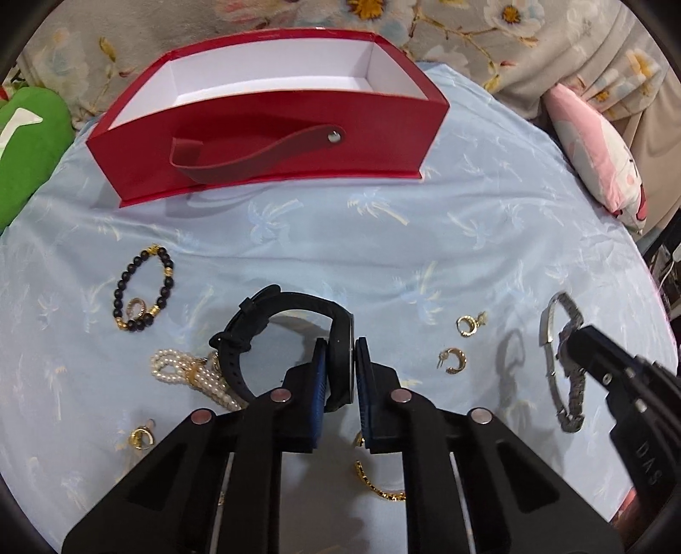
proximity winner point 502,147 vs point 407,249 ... point 407,249
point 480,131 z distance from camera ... 14 inches
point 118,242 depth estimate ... 7 inches
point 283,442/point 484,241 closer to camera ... point 283,442
